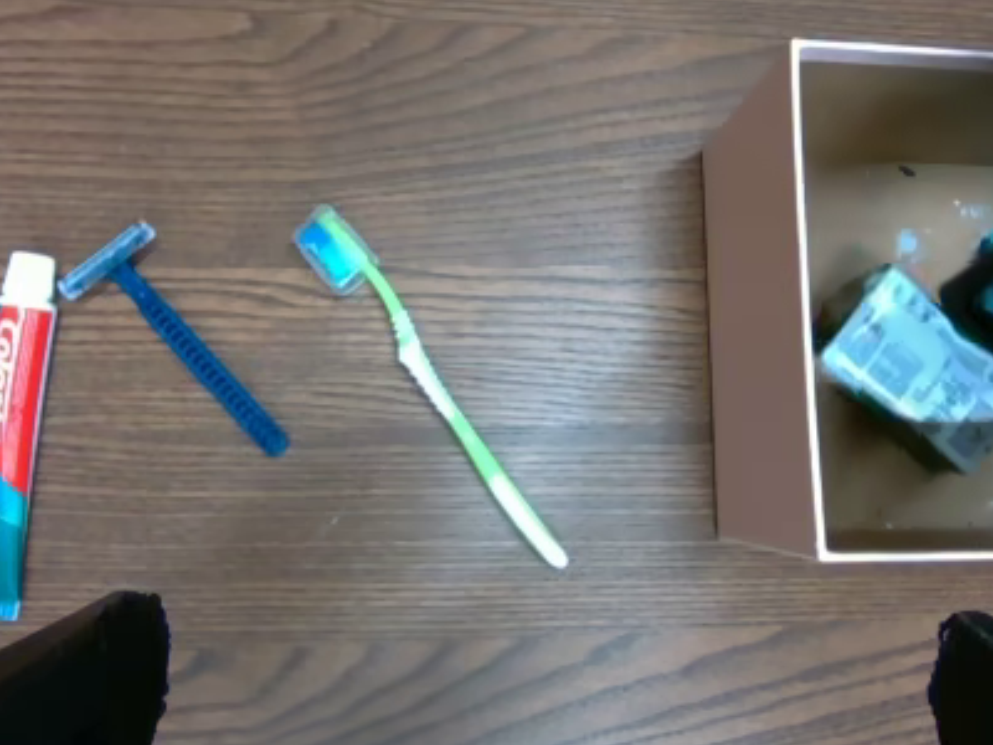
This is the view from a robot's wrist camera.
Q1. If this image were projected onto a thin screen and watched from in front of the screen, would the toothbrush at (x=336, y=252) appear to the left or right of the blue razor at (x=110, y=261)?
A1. Right

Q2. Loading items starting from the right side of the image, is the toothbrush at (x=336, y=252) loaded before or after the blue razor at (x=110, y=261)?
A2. Before

